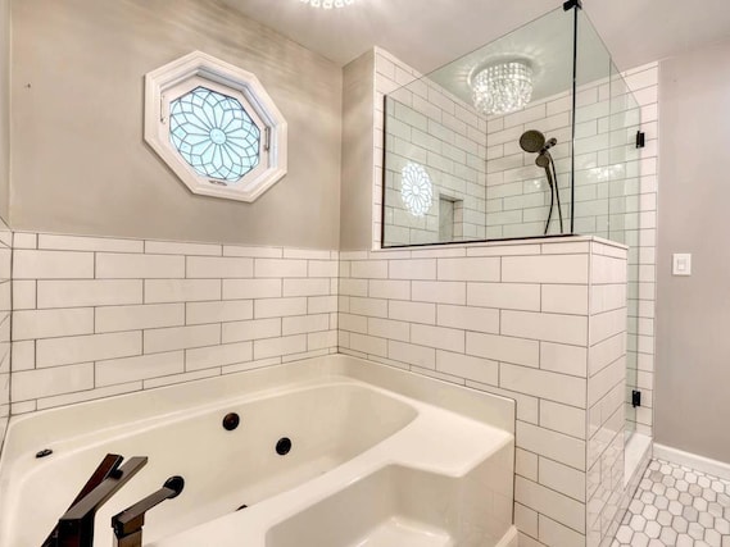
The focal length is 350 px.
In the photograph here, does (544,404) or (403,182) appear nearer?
(544,404)

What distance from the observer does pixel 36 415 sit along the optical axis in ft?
4.04

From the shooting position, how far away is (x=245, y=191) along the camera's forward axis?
1691mm

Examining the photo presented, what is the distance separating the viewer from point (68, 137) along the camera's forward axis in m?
1.29

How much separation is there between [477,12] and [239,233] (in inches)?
60.7

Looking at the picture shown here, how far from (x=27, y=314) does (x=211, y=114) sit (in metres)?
1.06

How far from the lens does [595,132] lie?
4.89 ft

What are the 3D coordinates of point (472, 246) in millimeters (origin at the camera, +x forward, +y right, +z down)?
(1442, 454, -113)

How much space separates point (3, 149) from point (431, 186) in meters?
1.80

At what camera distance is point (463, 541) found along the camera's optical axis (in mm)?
1033

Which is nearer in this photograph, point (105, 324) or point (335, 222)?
point (105, 324)

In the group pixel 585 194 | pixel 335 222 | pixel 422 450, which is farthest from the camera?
pixel 335 222

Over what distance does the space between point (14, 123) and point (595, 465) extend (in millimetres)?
2264

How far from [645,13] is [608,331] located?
1489mm

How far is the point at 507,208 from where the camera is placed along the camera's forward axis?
194 cm

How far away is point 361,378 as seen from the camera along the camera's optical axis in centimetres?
192

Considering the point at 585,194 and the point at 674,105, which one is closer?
the point at 585,194

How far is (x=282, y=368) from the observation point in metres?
1.83

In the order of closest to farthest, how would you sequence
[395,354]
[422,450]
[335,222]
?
[422,450], [395,354], [335,222]

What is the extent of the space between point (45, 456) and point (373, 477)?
3.52ft

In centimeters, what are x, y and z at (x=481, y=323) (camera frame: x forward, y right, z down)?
(140, 48, 20)

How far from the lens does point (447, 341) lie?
1524 mm

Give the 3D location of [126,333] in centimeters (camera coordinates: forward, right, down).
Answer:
(140, -92, 23)
